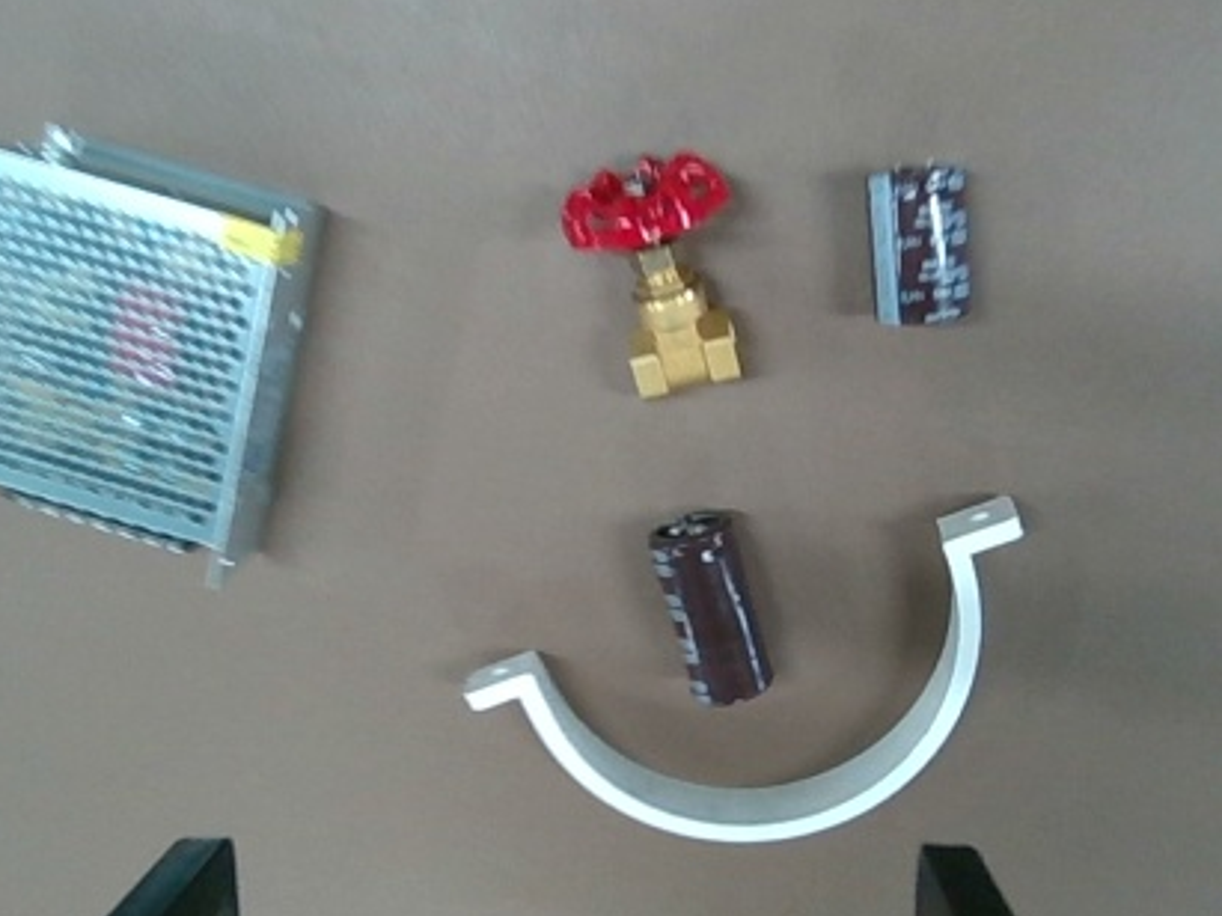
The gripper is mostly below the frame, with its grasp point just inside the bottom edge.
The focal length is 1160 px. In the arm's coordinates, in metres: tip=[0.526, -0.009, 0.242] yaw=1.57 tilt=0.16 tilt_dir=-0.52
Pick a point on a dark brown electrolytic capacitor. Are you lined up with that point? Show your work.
Dark brown electrolytic capacitor: at (694, 548)
Where the gripper would land: (676, 486)
Gap right in the picture ≈ 0.008 m
Gap up in the picture ≈ -0.015 m
Picture right, in the arm's axes = (cos(yaw), sin(yaw)) = (cos(1.57), sin(1.57)) = (0.001, 1.000)
Picture up, in the arm's axes = (-sin(yaw), cos(yaw)) = (-1.000, 0.001)
Move = gap right × picture right + gap up × picture up = 0.008 × (0.001, 1.000) + (-0.015) × (-1.000, 0.001) = (0.015, 0.008) m
Target = tip + move = (0.526, -0.009) + (0.015, 0.008) = (0.541, -0.001) m
Distance to move = √(0.015² + 0.008²) = 0.017 m
Lined up (within 0.02 m)? 0.017 < 0.02, so yes
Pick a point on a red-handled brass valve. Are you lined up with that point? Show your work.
Red-handled brass valve: at (628, 212)
Where the gripper would land: (676, 486)
Gap right in the picture ≈ -0.009 m
Gap up in the picture ≈ 0.094 m
Picture right, in the arm's axes = (cos(yaw), sin(yaw)) = (cos(1.57), sin(1.57)) = (0.001, 1.000)
Picture up, in the arm's axes = (-sin(yaw), cos(yaw)) = (-1.000, 0.001)
Move = gap right × picture right + gap up × picture up = -0.009 × (0.001, 1.000) + 0.094 × (-1.000, 0.001) = (-0.094, -0.009) m
Target = tip + move = (0.526, -0.009) + (-0.094, -0.009) = (0.432, -0.018) m
Distance to move = √((-0.094)² + (-0.009)²) = 0.094 m
Lined up (within 0.02 m)? 0.094 ≥ 0.02, so no
